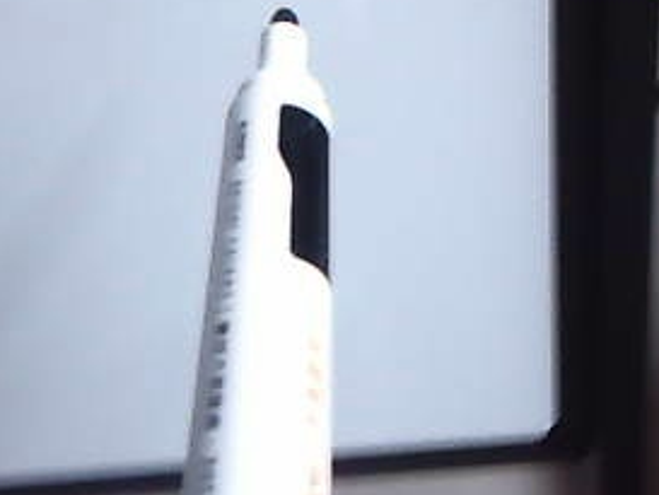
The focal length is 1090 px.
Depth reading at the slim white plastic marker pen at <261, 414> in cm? 11 cm
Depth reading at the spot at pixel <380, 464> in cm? 50 cm
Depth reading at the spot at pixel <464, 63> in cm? 41 cm
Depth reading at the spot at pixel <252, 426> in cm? 11 cm
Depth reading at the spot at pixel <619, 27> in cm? 39 cm
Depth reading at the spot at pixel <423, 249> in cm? 45 cm
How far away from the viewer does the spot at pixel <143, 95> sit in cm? 41 cm
